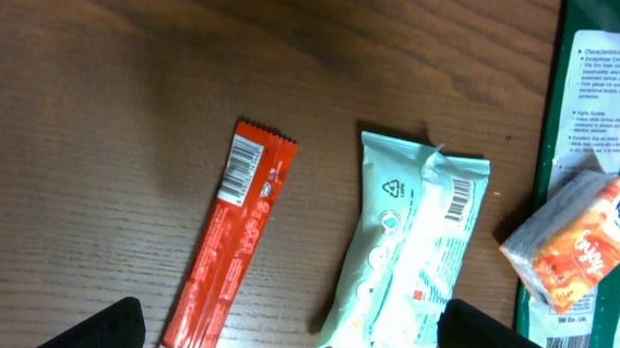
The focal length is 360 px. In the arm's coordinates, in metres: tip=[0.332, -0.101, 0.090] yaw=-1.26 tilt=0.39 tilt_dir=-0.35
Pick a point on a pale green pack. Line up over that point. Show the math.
Pale green pack: pixel (425, 187)
Where the gripper would land: (243, 232)
Offset right in the image ≈ 0.093 m
Offset up in the image ≈ 0.024 m
Image right, in the arm's axes = (cos(yaw), sin(yaw)) = (cos(-1.26), sin(-1.26)) = (0.306, -0.952)
Image up, in the arm's axes = (-sin(yaw), cos(yaw)) = (0.952, 0.306)
Move = offset right * image right + offset up * image up = 0.093 * (0.306, -0.952) + 0.024 * (0.952, 0.306) = (0.051, -0.081) m
Goal = tip + move = (0.332, -0.101) + (0.051, -0.081) = (0.383, -0.182) m
Distance to move = sqrt(0.051^2 + (-0.081)^2) = 0.096 m
Lined up before the move (within 0.02 m)? 0.096 >= 0.02, so no
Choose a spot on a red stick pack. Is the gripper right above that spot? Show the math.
Red stick pack: pixel (262, 151)
Where the gripper would land: (243, 232)
Offset right in the image ≈ 0.010 m
Offset up in the image ≈ 0.042 m
Image right, in the arm's axes = (cos(yaw), sin(yaw)) = (cos(-1.26), sin(-1.26)) = (0.306, -0.952)
Image up, in the arm's axes = (-sin(yaw), cos(yaw)) = (0.952, 0.306)
Move = offset right * image right + offset up * image up = 0.010 * (0.306, -0.952) + 0.042 * (0.952, 0.306) = (0.043, 0.003) m
Goal = tip + move = (0.332, -0.101) + (0.043, 0.003) = (0.375, -0.098) m
Distance to move = sqrt(0.043^2 + 0.003^2) = 0.043 m
Lined up (within 0.02 m)? 0.043 >= 0.02, so no
